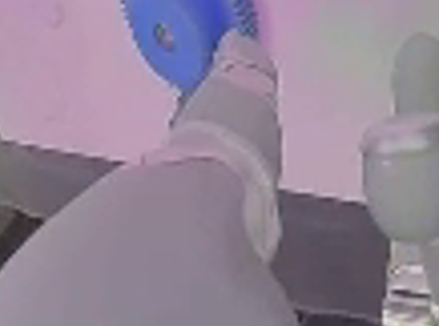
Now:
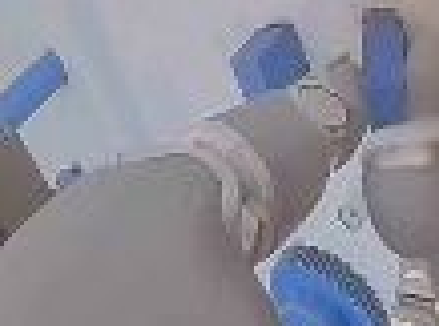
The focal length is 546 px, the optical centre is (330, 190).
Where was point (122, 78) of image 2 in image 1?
out of view
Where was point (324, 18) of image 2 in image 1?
out of view
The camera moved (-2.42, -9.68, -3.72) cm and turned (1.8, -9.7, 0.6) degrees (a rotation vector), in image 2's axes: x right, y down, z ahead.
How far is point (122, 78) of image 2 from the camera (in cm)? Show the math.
In image 1: out of view, so can't triangulate
Estimated depth ≈ 24.2 cm
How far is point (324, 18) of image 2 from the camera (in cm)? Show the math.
In image 1: out of view, so can't triangulate
Estimated depth ≈ 15.3 cm
